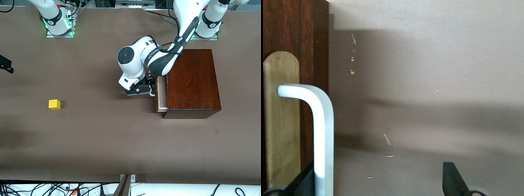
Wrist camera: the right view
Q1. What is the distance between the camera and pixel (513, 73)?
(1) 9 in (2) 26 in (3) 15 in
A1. (1) 9 in

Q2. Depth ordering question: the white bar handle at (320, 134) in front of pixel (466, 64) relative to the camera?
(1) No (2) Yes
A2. (2) Yes

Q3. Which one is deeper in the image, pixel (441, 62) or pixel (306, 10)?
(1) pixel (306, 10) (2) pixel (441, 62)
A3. (2) pixel (441, 62)

